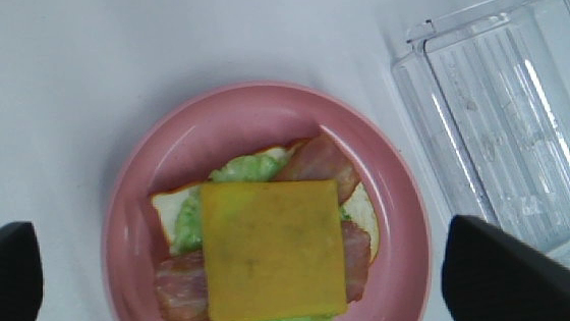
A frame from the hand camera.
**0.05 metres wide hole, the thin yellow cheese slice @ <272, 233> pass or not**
No

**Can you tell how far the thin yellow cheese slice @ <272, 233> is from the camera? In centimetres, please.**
29.6 centimetres

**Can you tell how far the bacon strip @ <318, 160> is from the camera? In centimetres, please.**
31.8 centimetres

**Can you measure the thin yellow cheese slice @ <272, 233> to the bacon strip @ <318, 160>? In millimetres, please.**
56 millimetres

